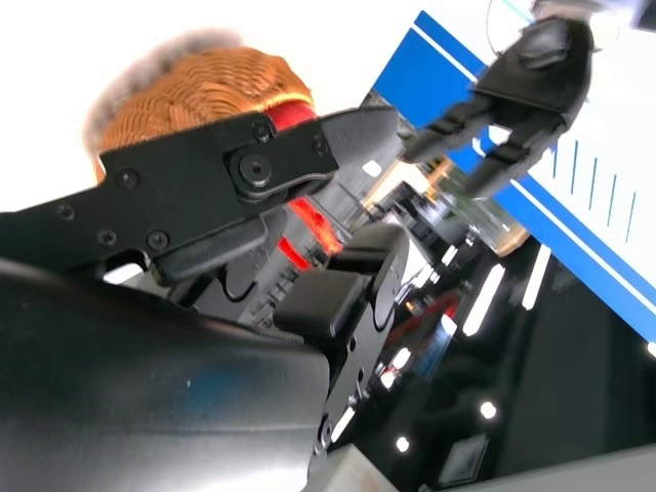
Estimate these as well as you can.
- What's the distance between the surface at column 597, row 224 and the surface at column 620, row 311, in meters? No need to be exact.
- ~0.27m
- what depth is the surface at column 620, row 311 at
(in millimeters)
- ~1137mm
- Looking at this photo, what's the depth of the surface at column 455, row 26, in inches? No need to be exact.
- ~44in
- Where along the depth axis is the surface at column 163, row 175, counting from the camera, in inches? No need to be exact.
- ~3in
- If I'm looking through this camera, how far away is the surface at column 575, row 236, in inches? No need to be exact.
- ~45in
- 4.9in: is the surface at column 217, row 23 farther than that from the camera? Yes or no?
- yes
